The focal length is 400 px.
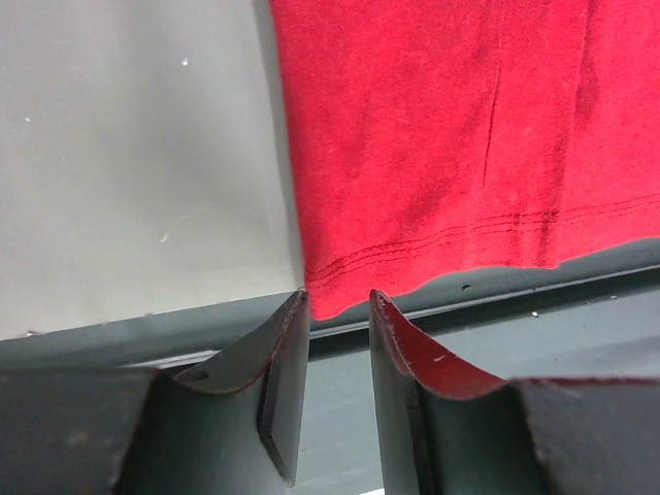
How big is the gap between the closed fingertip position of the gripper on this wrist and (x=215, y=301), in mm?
54

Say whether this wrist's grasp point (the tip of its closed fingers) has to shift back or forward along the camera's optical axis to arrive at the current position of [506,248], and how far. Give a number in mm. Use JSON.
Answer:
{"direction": "forward", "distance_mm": 26}

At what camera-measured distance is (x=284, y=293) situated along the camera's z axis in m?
0.175

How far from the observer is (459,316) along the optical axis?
0.697 ft

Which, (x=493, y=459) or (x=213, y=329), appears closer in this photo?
(x=493, y=459)

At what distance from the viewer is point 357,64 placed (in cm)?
13.3

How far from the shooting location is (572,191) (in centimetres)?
17.3

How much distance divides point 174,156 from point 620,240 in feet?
0.671

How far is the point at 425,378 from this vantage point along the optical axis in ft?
0.233

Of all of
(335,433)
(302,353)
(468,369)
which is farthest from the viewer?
(335,433)

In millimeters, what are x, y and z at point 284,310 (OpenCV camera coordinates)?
(-15, 18, 119)

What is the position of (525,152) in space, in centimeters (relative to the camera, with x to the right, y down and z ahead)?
(7.6, -3.8, 16.0)

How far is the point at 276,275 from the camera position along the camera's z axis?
168 millimetres

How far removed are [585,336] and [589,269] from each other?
43 millimetres

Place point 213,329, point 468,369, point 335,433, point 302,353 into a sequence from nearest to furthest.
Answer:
point 468,369, point 302,353, point 213,329, point 335,433

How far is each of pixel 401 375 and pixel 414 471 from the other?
0.016 metres

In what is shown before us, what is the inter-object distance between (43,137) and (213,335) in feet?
0.325

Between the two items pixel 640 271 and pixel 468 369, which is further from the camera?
pixel 640 271

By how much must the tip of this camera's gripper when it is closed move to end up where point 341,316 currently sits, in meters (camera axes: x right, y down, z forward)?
(0.002, 0.013, 0.044)

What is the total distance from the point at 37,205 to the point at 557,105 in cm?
19.0

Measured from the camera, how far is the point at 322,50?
12.8cm

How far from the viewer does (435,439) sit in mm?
53

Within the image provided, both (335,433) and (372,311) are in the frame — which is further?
(335,433)

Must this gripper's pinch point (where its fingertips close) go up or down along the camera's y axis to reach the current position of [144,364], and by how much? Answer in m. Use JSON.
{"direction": "down", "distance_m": 0.031}

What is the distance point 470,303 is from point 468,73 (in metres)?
0.122

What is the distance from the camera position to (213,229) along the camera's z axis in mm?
151

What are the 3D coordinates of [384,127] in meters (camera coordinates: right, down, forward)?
(0.018, -0.044, 0.146)
